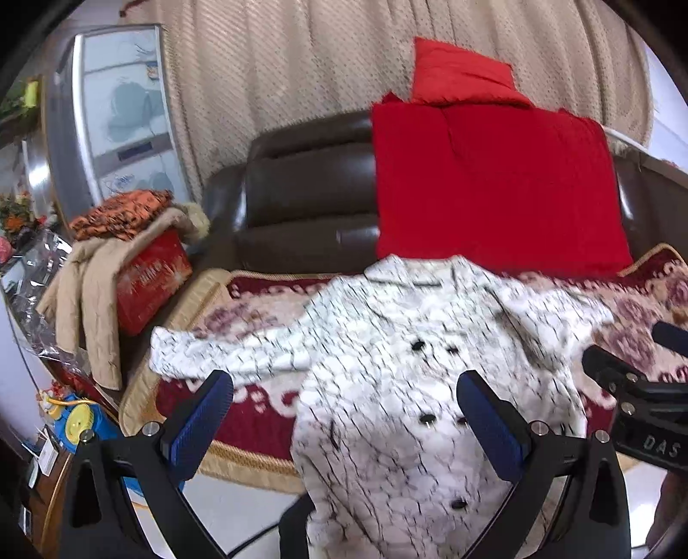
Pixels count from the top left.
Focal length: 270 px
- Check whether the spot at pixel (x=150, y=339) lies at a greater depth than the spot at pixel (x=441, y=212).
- Nope.
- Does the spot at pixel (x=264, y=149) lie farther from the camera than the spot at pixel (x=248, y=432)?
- Yep.
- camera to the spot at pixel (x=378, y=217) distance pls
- The distance between the camera and the spot at pixel (x=378, y=217) comes out to 65.2cm.
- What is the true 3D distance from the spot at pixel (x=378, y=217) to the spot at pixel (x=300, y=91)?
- The spot at pixel (x=300, y=91) lies at a distance from the spot at pixel (x=378, y=217) of about 59.1cm.
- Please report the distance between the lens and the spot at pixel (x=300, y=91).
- The spot at pixel (x=300, y=91) lies at roughly 73.1cm from the camera.
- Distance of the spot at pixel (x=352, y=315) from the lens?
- The depth at the spot at pixel (x=352, y=315) is 44.6cm.
